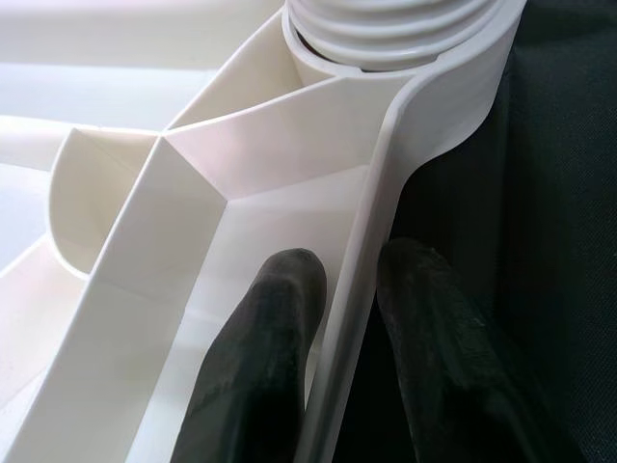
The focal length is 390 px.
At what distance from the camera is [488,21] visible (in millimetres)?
93

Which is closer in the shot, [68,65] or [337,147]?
[337,147]

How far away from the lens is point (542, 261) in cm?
10.9

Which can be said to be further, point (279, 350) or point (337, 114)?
point (337, 114)

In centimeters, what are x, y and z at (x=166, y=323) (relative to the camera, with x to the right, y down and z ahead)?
(-4.9, 3.1, 13.0)

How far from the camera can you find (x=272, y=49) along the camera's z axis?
130mm

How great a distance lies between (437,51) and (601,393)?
88mm

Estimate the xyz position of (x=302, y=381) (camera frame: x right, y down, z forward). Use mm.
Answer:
(-2, 25, 66)

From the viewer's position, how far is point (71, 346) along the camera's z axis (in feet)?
0.338

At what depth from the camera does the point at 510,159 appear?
0.408ft

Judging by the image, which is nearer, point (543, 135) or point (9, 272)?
point (543, 135)

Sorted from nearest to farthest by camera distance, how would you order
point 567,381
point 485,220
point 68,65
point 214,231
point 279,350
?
point 279,350, point 567,381, point 485,220, point 214,231, point 68,65

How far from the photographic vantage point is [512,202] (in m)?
0.118

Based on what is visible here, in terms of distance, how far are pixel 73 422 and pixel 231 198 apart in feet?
0.278

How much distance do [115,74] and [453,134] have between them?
16.6 cm

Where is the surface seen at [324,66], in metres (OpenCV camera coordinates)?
(0.002, -0.043, 0.106)

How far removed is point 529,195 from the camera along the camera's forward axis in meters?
0.118

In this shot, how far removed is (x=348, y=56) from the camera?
10.1cm

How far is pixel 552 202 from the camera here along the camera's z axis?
11.6 cm

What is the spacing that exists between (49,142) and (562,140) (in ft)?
0.598

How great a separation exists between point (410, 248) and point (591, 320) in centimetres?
5.4

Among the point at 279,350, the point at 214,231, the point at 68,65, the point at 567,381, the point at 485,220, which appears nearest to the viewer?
the point at 279,350
